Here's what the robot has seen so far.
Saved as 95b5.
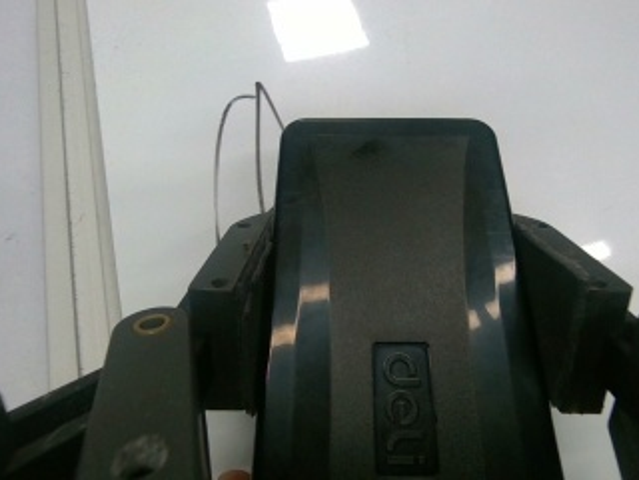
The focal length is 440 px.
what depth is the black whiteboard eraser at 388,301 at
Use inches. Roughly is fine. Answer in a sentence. I'd say 3 inches.
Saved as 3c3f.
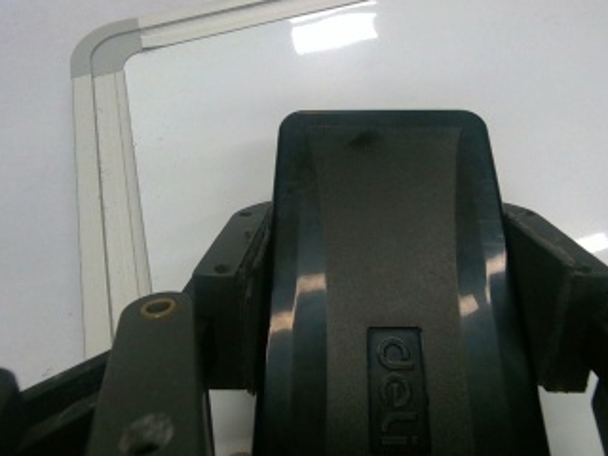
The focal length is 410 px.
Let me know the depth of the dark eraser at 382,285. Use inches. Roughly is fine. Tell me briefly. Approximately 3 inches.
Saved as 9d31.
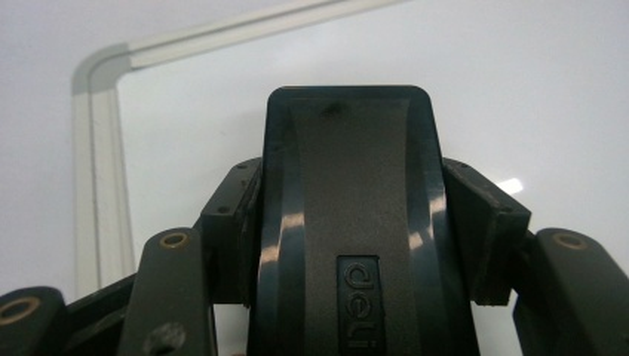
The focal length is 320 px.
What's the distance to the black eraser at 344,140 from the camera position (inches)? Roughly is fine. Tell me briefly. Depth: 4 inches.
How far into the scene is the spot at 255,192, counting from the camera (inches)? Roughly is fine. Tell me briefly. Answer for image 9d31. 3 inches or so.
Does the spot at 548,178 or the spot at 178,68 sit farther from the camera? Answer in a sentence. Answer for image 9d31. I think the spot at 178,68.
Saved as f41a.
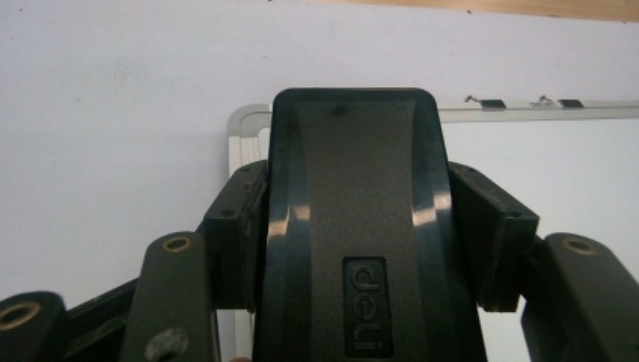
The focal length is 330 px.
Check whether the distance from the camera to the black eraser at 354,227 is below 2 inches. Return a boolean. false
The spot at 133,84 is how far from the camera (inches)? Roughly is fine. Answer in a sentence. The spot at 133,84 sits about 8 inches away.
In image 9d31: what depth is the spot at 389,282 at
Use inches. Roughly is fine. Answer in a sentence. Its depth is about 3 inches.
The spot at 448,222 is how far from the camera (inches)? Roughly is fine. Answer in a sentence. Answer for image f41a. I'd say 3 inches.
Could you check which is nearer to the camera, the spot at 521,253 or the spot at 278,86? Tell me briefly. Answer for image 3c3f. Looks like the spot at 521,253.
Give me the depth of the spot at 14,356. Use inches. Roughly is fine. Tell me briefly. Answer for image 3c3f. Somewhere near 5 inches.
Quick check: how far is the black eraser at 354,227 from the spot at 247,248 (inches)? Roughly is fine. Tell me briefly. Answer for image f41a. About 1 inch apart.
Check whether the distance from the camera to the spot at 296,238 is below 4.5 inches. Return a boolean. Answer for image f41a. true
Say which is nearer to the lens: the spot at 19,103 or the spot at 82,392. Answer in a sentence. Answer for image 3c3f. The spot at 82,392 is closer.
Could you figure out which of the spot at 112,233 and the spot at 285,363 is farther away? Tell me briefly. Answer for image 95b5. The spot at 112,233, I'd say.
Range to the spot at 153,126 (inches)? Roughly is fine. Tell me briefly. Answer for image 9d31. Depth: 5 inches.
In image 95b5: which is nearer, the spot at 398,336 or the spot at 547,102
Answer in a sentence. The spot at 398,336 sits closer.
